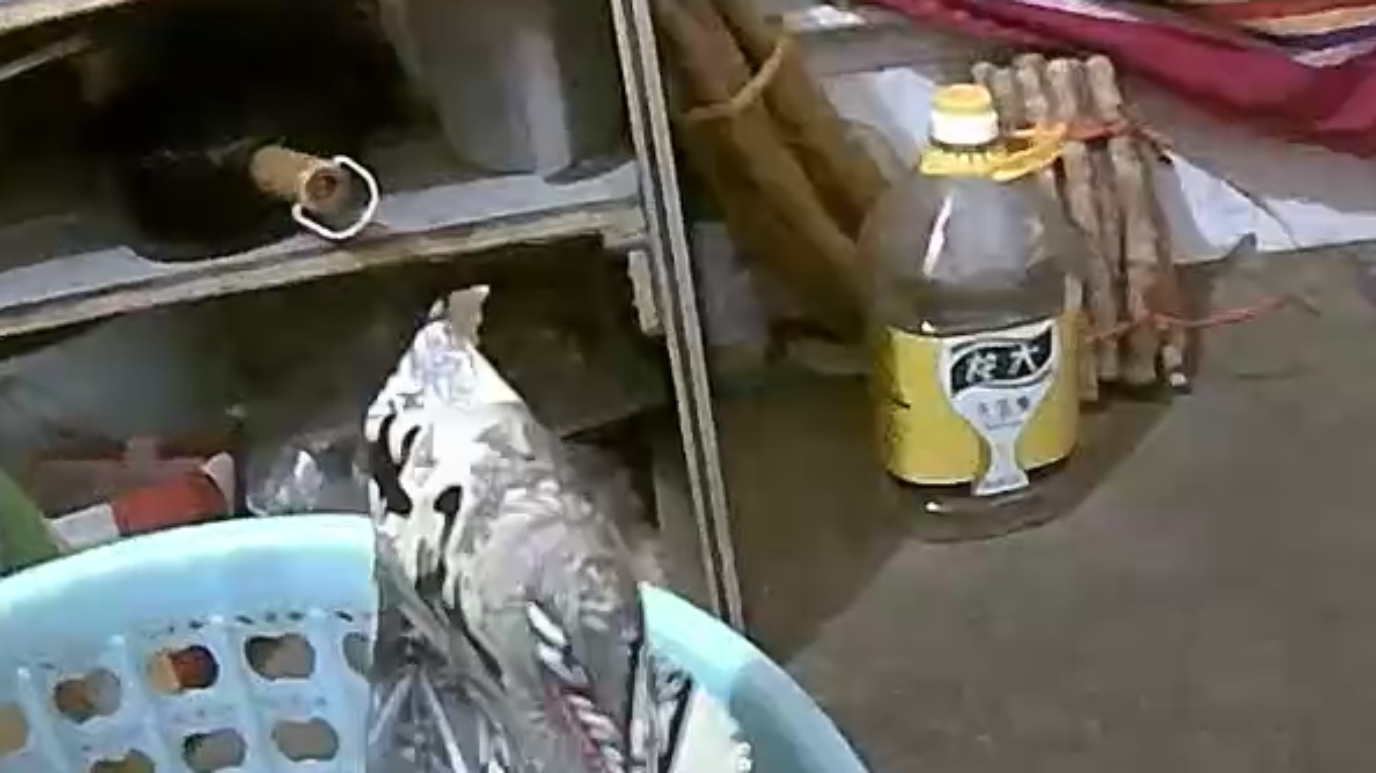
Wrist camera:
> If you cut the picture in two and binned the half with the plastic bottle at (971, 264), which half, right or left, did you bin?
right
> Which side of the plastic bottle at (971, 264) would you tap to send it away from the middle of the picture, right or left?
left
